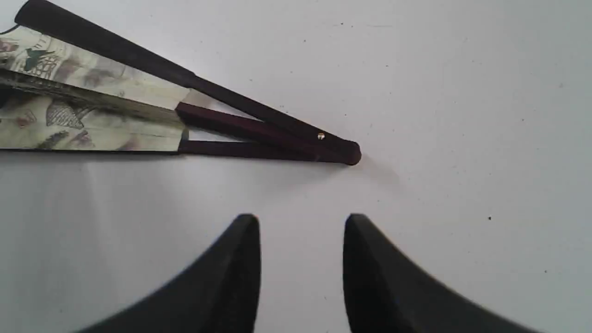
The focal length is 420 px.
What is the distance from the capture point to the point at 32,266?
12.56 inches

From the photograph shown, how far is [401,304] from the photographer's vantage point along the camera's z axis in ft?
0.229

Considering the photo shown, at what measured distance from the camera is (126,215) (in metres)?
0.315

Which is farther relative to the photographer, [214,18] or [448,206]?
[214,18]

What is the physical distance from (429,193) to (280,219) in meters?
0.102

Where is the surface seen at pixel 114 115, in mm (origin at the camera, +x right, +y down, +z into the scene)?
(-148, -22, 336)

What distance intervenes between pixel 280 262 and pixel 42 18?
0.941 feet

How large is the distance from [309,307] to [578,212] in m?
0.176

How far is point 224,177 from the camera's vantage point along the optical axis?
30.8 cm

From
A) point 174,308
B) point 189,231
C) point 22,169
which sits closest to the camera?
point 174,308

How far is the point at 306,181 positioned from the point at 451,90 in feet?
0.390

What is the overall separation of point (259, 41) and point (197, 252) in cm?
16.6

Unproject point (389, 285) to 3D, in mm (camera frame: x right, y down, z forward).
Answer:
(16, 26, 77)

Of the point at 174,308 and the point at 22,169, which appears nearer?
the point at 174,308

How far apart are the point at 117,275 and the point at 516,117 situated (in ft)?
0.975

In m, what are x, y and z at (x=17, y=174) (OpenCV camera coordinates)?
(-0.230, 0.025, 0.345)

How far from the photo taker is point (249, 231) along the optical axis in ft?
0.335

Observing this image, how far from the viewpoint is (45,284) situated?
31.3 centimetres

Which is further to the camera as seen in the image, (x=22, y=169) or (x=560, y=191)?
(x=22, y=169)

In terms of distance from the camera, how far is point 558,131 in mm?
273

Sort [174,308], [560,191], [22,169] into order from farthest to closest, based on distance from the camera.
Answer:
[22,169], [560,191], [174,308]

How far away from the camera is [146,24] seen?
1.178 ft

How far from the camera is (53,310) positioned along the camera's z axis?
1.005 feet
